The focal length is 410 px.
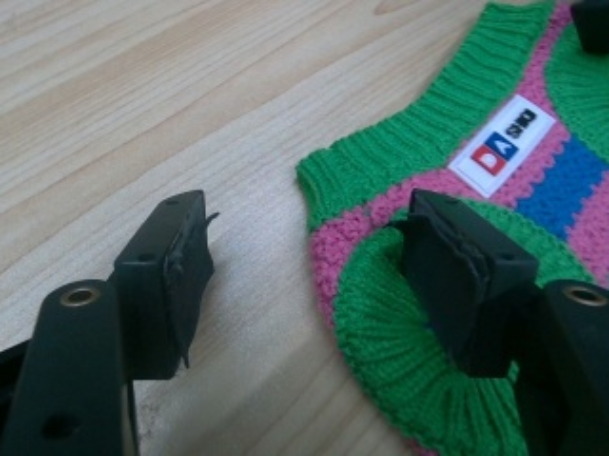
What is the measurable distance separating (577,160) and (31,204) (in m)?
0.149

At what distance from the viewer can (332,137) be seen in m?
0.131

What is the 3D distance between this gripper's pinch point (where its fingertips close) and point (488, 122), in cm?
6.2

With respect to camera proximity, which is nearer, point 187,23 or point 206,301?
point 206,301

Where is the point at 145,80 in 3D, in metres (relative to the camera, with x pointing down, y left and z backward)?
(-0.049, 0.052, -0.132)

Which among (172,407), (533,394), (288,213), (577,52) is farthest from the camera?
(577,52)

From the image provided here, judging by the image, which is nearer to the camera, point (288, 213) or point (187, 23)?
point (288, 213)

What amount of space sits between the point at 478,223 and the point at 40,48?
0.146 m

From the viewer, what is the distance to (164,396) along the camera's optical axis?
0.305 feet

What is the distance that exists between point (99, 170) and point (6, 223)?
0.028 meters

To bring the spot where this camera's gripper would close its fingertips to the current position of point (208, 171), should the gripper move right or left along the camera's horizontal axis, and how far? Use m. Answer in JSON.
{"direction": "left", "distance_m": 0.031}

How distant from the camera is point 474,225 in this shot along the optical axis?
0.267ft

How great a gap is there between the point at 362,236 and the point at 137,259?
0.170 ft

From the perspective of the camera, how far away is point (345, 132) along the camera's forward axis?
0.132 meters

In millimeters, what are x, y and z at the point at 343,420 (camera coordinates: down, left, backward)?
(44, -9, -95)

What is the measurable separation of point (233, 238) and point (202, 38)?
0.078 meters

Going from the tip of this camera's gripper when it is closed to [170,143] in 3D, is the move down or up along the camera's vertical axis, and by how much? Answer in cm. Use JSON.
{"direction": "up", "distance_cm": 3.3}

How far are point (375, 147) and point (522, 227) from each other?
0.134 ft

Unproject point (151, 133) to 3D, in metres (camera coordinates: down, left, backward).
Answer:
(-0.029, 0.047, -0.124)

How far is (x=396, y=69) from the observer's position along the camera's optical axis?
0.482 feet

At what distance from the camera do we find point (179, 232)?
0.078m

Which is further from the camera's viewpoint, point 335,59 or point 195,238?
point 335,59

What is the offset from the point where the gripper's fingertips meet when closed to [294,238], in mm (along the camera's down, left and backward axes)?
(-5, 5, 0)

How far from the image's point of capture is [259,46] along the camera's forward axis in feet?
0.475

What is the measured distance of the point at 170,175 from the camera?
11.8cm

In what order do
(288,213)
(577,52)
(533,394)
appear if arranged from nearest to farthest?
(533,394)
(288,213)
(577,52)

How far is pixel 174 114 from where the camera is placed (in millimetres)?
128
